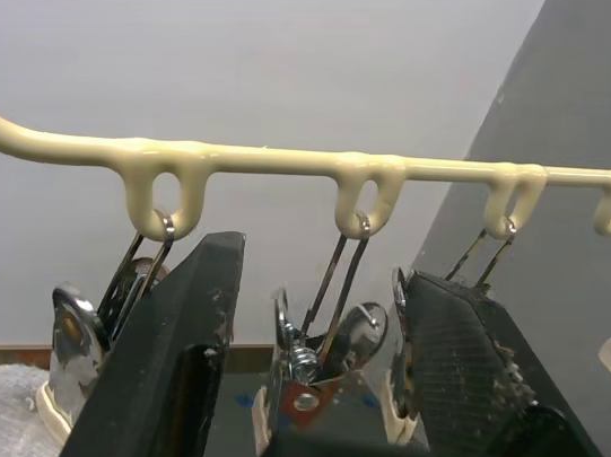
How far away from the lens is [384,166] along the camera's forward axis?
115 mm

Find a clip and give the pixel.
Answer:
(315, 352)

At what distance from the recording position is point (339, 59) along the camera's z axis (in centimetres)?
62.5

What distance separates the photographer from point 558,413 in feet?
0.202

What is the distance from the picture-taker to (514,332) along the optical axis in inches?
2.94

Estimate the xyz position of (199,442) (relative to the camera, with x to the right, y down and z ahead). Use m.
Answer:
(-0.016, 0.033, 0.066)

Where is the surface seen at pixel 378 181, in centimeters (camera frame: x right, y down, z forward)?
(1.9, -1.3, 11.8)

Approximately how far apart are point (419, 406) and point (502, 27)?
77.4 centimetres

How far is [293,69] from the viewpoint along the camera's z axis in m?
0.611

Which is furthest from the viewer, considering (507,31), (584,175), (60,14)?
(507,31)

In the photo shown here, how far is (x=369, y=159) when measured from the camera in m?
0.113

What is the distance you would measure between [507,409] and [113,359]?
0.189 feet

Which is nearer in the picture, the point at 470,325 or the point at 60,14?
the point at 470,325

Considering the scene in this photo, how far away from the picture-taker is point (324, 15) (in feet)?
1.938

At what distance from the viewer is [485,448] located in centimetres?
6.6

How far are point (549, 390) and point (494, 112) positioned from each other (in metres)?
0.861

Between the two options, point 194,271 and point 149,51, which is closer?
point 194,271

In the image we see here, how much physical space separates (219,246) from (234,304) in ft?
0.067
